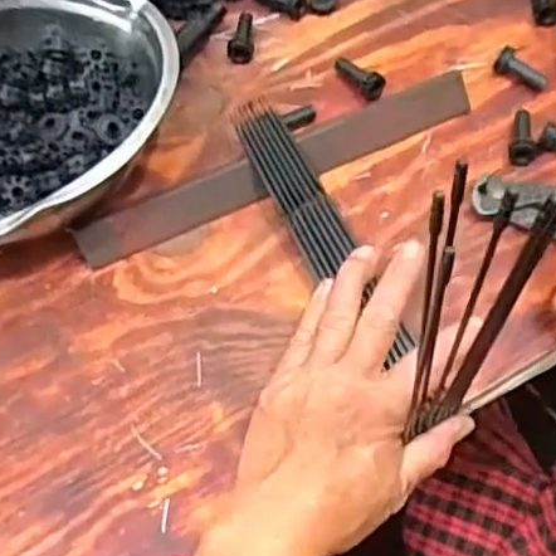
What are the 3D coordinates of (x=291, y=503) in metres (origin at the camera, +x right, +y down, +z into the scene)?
(0.007, 0.107, 0.357)

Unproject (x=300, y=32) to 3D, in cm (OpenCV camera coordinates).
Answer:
(1.6, -17.5, 54.6)

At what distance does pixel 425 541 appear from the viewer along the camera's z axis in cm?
57.4

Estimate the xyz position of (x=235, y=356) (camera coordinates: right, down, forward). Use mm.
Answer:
(-24, 46, 440)

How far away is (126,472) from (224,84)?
0.27 metres

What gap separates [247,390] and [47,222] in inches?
5.95

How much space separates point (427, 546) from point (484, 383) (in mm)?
206

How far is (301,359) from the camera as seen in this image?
0.41 metres

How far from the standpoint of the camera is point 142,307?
46.0 cm

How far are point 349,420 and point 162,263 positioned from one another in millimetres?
160

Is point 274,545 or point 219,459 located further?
point 219,459

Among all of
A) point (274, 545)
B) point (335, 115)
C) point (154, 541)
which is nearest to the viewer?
point (274, 545)

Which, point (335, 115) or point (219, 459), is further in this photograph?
point (335, 115)

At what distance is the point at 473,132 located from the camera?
19.61 inches

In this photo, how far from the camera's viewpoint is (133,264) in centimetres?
47.2

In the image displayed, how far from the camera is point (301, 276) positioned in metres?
0.46

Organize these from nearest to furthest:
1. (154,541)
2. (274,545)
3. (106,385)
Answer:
(274,545), (154,541), (106,385)

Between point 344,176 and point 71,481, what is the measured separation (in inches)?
9.57

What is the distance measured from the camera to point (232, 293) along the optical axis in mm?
460

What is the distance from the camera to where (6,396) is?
441mm

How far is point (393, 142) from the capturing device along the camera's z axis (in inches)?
19.68

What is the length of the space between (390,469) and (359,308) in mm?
90
